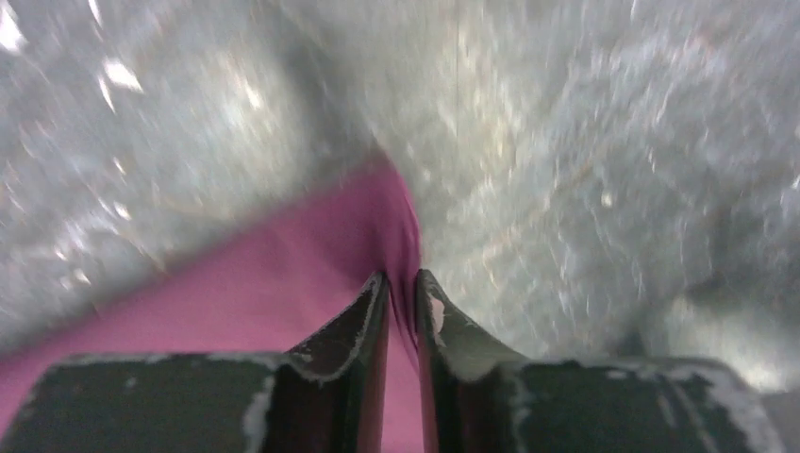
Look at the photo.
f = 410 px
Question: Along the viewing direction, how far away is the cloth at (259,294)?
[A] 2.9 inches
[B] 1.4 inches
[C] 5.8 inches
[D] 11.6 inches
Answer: C

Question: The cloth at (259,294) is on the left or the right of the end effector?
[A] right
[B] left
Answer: B

